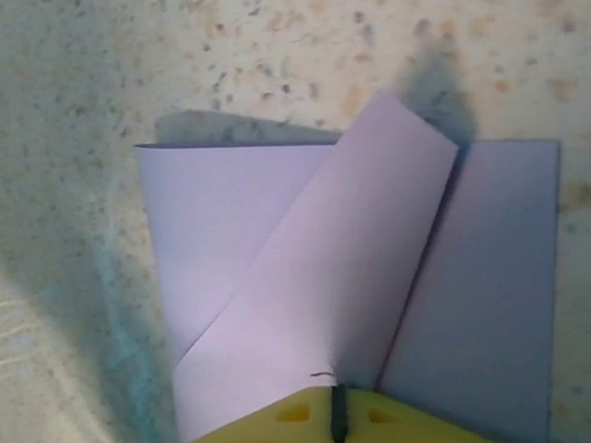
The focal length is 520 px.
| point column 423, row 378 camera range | 0.080 m |
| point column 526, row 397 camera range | 0.067 m |
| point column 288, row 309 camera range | 0.099 m |
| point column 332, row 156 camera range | 0.082 m |
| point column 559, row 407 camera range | 0.064 m |
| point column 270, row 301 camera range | 0.103 m |
